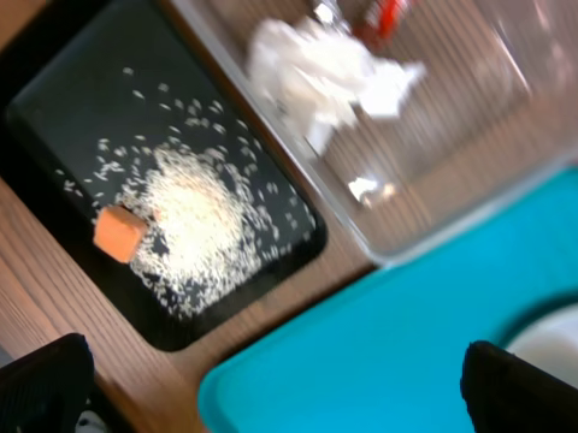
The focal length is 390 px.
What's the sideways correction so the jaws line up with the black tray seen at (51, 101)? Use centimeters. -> It comes to 19.3 cm left.
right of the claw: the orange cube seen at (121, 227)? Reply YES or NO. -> NO.
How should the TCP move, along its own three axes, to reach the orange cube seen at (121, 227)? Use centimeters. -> You'd move 13.2 cm left, 8.0 cm down and 22.0 cm forward.
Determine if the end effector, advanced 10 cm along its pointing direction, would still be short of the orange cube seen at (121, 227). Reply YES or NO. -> YES.
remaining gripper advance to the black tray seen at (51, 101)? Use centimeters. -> 26.7 cm from the fingertips.
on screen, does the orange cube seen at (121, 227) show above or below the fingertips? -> In the photo, the orange cube seen at (121, 227) is above the fingertips.
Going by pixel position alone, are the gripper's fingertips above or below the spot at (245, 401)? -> The gripper's fingertips appear above the spot at (245, 401) in the image.
